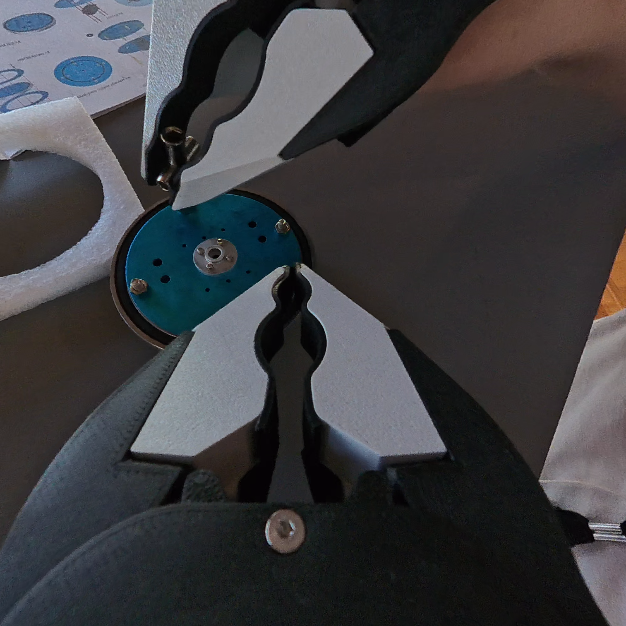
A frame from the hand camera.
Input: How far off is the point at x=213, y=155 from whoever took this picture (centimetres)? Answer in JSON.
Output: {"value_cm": 11.9}
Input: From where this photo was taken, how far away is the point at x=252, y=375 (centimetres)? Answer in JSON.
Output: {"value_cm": 8.2}
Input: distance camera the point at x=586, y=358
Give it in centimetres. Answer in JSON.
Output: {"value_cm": 20.4}
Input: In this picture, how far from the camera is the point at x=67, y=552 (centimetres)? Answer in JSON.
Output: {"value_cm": 5.1}
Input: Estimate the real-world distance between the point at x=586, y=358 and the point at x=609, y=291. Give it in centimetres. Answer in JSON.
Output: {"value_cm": 198.1}
